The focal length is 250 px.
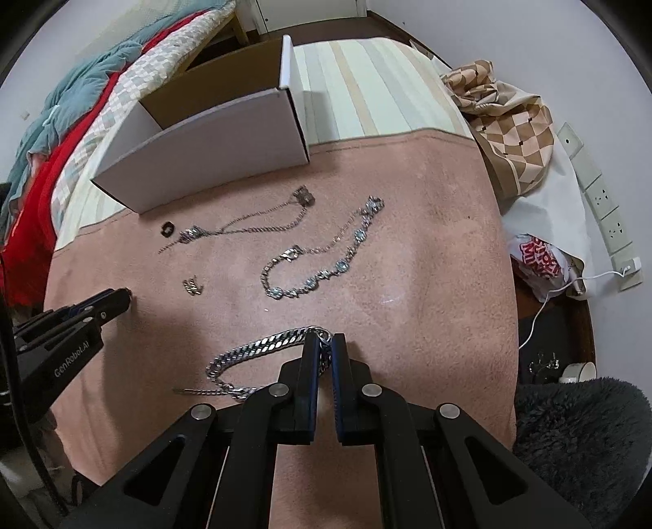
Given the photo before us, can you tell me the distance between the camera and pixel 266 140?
14.9cm

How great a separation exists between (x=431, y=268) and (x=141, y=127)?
308 mm

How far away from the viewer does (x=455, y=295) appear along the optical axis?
0.134 m

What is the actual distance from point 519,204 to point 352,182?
526 mm

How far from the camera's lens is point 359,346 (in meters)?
0.134

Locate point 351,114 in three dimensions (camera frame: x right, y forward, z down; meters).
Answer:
(0.023, 0.190, -0.144)

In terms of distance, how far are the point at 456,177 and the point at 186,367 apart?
0.234m

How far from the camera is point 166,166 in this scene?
0.486 feet

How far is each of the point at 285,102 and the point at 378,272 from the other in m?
0.116

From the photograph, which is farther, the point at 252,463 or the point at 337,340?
the point at 337,340

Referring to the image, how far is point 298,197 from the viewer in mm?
162

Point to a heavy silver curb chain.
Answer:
[253, 350]

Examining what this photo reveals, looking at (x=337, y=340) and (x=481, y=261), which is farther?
(x=481, y=261)

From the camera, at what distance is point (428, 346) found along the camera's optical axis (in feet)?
0.420

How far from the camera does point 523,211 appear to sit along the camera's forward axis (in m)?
0.434

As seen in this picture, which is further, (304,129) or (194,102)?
(194,102)

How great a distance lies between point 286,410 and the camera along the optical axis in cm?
6.9

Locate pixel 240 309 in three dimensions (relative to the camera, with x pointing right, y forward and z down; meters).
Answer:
(-0.053, 0.150, 0.021)
